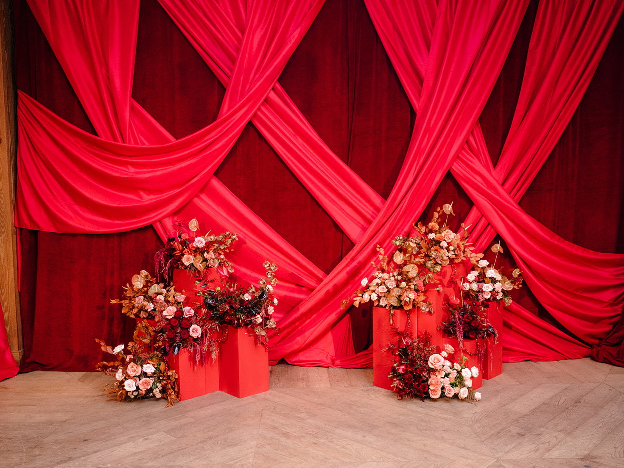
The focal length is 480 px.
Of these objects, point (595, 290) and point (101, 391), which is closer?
point (101, 391)

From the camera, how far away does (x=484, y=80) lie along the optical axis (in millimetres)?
3721

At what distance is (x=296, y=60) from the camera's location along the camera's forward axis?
378cm

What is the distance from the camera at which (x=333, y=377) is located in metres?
3.49

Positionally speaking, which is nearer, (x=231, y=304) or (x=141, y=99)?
(x=231, y=304)

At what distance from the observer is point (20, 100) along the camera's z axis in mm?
3681

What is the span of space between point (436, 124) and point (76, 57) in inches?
109

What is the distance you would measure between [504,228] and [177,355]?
2.59 m

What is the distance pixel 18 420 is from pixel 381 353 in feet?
7.36

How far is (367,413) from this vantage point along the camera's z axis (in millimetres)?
2857

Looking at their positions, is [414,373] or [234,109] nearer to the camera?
[414,373]

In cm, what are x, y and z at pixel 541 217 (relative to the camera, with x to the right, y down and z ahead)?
(187, -13, 392)

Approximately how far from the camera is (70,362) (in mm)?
3698

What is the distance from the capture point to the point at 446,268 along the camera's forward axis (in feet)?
10.7

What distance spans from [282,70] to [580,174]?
2.55 meters

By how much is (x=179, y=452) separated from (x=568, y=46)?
3911 mm

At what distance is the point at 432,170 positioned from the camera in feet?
12.2

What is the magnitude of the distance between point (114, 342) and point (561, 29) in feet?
13.8

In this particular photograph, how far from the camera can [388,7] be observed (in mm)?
3685

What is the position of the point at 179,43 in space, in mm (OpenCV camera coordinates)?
(-1023, -1473, 3734)

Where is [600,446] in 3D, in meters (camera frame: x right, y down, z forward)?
(1.44, 1.06, 2.42)
